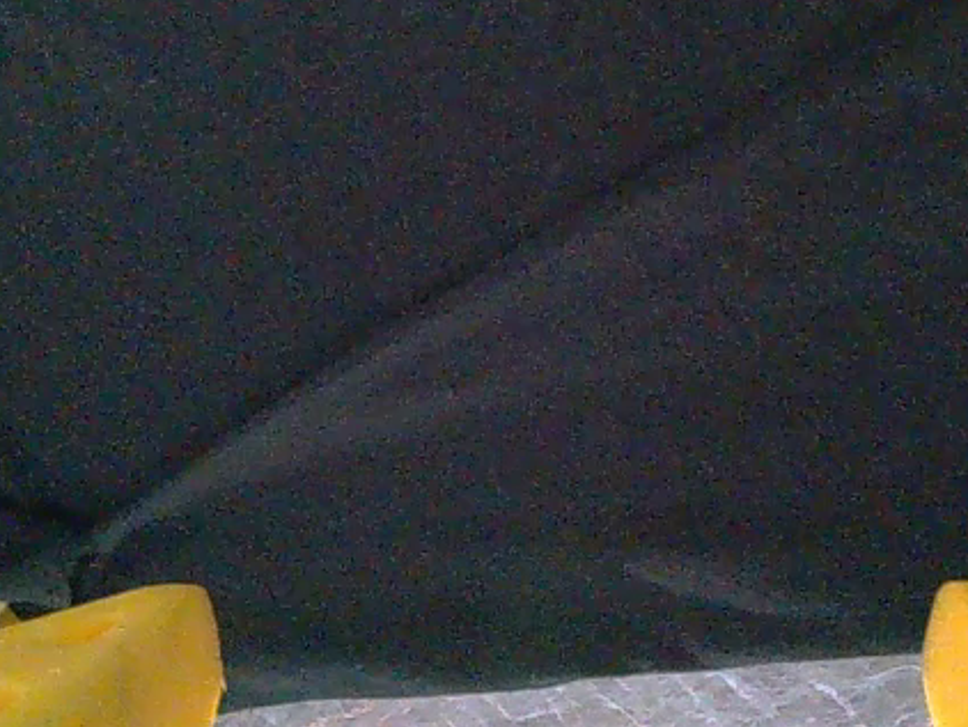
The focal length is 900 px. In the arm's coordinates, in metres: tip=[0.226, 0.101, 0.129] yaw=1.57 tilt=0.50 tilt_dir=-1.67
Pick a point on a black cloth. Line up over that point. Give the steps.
Black cloth: at (514, 216)
Going straight down, the gripper lands at: (832, 266)
Error right in the image ≈ -0.075 m
Error up in the image ≈ 0.000 m
Image right, in the arm's axes = (cos(yaw), sin(yaw)) = (cos(1.57), sin(1.57)) = (0.001, 1.000)
Image up, in the arm's axes = (-sin(yaw), cos(yaw)) = (-1.000, 0.001)
Move = error right * image right + error up * image up = -0.075 * (0.001, 1.000) + 0.000 * (-1.000, 0.001) = (0.000, -0.075) m
New position = tip + move = (0.226, 0.101) + (0.000, -0.075) = (0.226, 0.026) m
Distance to move = sqrt(0.000^2 + (-0.075)^2) = 0.075 m
Lined up to begin with (within 0.02 m)? 0.075 >= 0.02, so no
